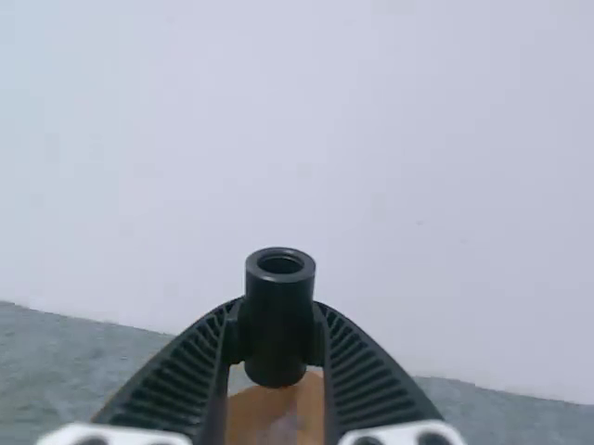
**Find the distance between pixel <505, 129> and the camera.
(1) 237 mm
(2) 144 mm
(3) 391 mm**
3

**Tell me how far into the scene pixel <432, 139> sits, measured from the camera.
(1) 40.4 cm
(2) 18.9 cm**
1

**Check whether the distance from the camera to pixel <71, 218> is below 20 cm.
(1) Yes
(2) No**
2

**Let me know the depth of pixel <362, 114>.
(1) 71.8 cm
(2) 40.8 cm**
2

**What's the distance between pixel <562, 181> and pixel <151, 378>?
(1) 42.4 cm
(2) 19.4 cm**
1

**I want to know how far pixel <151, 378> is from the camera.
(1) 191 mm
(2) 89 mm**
2

